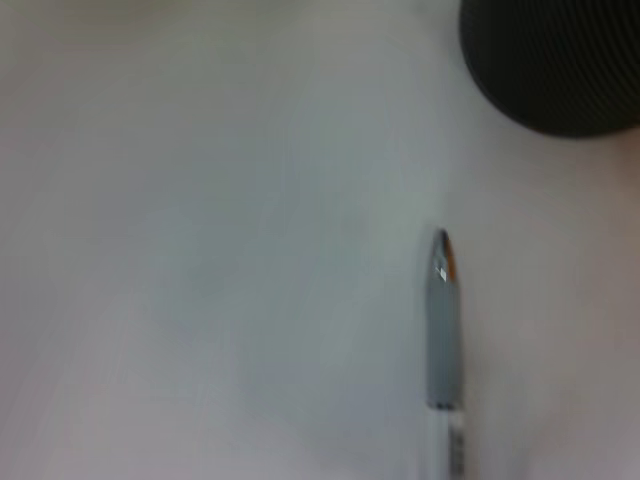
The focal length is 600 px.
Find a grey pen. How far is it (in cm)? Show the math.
Position in the image: (445, 419)
Edge pixels: (426, 355), (461, 354)
Apparent size = sqrt((461 - 426)^2 + (355 - 354)^2) = 35 px
True size ≈ 1.1 cm
Distance = focal length * true size / apparent size = 600 * 1.1 / 35 = 18.9 cm
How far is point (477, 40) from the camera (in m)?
0.181
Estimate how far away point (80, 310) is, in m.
0.219
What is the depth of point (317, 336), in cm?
20.7
